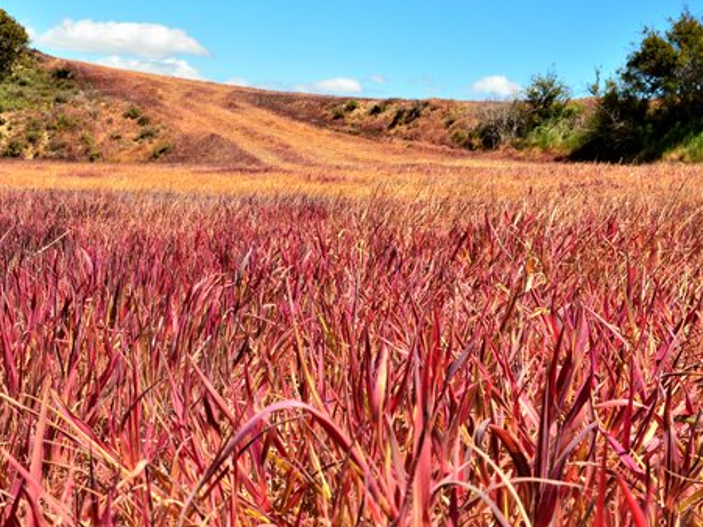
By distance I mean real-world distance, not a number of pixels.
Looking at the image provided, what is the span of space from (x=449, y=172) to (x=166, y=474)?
1534 cm

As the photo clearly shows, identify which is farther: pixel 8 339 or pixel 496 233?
pixel 496 233

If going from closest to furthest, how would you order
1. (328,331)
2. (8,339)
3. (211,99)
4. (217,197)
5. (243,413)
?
1. (243,413)
2. (8,339)
3. (328,331)
4. (217,197)
5. (211,99)

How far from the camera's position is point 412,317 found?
6.57 feet

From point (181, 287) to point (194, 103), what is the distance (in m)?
46.0

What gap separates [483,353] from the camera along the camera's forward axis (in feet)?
5.98

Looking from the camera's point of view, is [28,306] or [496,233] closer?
[28,306]

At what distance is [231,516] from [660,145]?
32.3m

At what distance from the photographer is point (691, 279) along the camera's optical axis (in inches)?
109

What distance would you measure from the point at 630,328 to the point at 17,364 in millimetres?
1430

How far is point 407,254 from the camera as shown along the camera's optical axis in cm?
328

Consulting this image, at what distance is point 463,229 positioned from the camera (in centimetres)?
402

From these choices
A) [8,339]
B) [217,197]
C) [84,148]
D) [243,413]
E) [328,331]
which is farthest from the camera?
[84,148]

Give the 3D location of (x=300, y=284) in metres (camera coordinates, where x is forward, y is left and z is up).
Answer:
(2.59, 0.16, -0.06)

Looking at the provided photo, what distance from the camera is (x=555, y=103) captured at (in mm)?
36755

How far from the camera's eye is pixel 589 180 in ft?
36.4

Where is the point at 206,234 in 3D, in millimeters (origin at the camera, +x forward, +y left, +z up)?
(4002, 685, 136)

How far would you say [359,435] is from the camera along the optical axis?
1340 mm

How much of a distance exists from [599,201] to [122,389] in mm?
5409

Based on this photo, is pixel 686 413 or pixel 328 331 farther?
pixel 328 331

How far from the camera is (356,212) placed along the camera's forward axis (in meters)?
5.29

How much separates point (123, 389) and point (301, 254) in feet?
5.61

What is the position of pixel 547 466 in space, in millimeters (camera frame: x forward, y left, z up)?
(1120, -245, -256)
